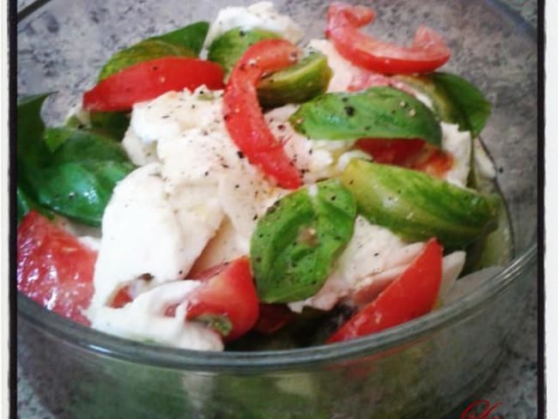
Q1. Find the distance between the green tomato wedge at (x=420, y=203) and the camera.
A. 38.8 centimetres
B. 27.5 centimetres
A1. A

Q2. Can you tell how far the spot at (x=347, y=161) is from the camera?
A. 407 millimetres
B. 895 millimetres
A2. A

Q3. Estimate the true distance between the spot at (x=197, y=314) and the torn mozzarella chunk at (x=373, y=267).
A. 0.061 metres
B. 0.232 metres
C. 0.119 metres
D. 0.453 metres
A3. A

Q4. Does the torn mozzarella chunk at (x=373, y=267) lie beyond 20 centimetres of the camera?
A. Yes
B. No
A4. A

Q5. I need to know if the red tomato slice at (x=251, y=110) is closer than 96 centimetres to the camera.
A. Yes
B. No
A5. A

